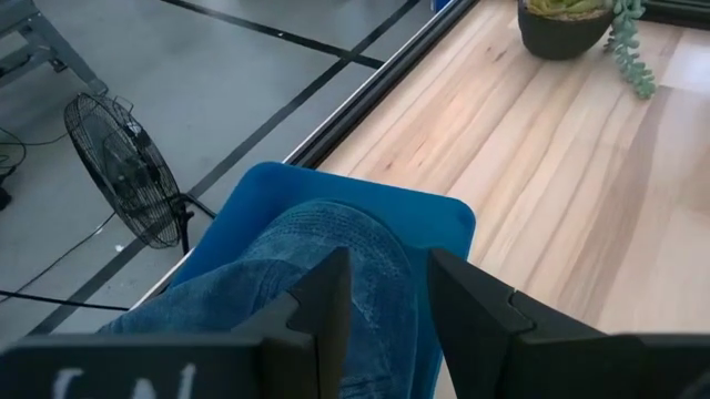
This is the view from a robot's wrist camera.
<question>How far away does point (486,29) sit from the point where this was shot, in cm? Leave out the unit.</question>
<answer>46.8</answer>
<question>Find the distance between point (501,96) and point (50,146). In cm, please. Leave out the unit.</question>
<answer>235.4</answer>
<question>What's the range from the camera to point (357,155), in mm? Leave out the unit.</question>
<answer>371</answer>
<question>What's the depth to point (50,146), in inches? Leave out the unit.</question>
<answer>74.6</answer>
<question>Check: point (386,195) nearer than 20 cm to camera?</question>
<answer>nope</answer>
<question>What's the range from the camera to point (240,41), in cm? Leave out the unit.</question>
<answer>232.4</answer>
